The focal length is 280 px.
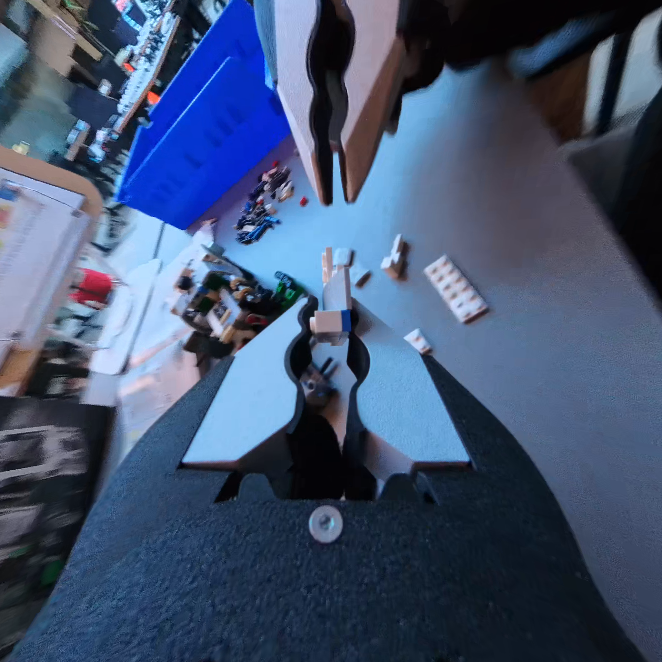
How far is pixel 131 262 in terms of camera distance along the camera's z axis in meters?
0.637

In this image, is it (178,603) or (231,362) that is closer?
(178,603)

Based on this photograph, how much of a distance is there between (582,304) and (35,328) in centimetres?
56.5

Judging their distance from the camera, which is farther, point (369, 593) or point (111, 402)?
point (111, 402)

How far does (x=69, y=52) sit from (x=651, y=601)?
8.290m

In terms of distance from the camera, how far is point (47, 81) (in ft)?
15.374

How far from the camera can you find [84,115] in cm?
282.4

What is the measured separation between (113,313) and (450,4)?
67.9 centimetres

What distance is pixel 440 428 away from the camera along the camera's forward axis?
72 millimetres

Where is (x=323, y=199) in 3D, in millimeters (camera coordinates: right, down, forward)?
(-4, -70, 148)

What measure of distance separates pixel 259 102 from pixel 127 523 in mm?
432

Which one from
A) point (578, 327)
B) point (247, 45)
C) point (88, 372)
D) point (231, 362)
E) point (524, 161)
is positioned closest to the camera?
point (231, 362)

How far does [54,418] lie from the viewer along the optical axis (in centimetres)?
38.3

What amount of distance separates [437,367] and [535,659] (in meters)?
0.064

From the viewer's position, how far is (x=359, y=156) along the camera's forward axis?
132mm

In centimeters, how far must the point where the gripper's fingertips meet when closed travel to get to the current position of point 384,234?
11.0

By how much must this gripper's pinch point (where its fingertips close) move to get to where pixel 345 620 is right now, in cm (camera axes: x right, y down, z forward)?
(0.2, 5.6, -11.3)

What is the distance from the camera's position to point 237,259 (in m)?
0.357

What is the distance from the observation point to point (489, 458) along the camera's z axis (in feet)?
0.213

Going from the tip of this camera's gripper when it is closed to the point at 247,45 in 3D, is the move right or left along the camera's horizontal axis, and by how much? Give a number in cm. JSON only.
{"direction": "left", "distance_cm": 13.2}

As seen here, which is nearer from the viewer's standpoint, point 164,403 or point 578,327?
point 578,327

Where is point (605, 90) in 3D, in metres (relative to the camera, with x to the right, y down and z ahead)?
(0.516, -0.452, 0.523)

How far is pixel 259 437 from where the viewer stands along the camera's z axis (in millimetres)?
68

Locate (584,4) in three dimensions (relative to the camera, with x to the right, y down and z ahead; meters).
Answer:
(0.165, -0.212, 0.180)

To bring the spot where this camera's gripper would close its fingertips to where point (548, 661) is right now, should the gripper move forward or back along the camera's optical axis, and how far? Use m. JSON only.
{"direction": "back", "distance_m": 0.116}

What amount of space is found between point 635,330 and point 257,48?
1.984ft

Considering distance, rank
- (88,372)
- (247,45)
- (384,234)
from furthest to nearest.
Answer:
(88,372) > (247,45) > (384,234)
